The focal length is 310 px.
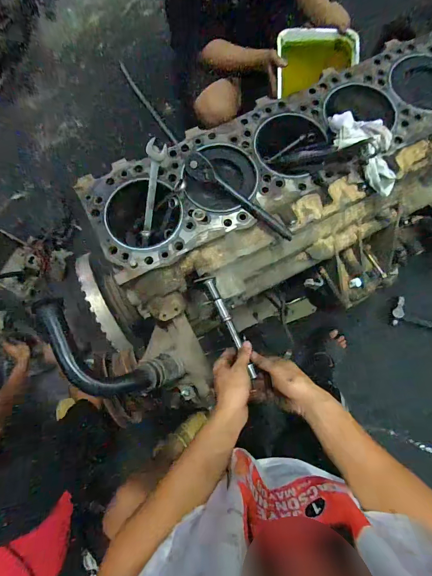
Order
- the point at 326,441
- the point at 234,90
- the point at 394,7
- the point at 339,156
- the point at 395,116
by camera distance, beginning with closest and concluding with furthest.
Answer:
1. the point at 326,441
2. the point at 339,156
3. the point at 395,116
4. the point at 394,7
5. the point at 234,90

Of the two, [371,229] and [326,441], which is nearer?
[326,441]

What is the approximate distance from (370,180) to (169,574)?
63.6 cm

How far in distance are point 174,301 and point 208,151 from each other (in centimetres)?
30.0

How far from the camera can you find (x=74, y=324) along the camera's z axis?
17.45 inches

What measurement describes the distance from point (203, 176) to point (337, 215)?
271 millimetres

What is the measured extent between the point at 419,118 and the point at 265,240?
1.242ft

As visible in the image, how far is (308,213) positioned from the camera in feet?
1.966

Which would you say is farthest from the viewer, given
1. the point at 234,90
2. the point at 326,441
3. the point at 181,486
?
the point at 234,90

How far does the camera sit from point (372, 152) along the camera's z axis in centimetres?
53.9

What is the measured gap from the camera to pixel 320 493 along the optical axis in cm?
37.0

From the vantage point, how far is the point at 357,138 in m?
0.526

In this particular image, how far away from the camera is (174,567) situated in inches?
10.73

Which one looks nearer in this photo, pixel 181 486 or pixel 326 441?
pixel 181 486

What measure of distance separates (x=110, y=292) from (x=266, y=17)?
101.2 centimetres

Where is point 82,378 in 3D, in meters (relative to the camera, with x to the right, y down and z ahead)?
(-0.182, 0.124, 0.420)

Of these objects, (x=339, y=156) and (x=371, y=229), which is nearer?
(x=339, y=156)

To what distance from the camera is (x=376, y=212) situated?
2.154ft

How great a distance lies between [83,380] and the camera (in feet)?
1.380

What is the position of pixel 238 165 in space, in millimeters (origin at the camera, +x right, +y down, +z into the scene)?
(42, -235, 613)

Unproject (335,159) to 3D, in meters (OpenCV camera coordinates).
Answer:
(0.218, -0.235, 0.586)

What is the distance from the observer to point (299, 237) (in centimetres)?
62.8

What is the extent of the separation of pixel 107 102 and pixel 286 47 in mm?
634
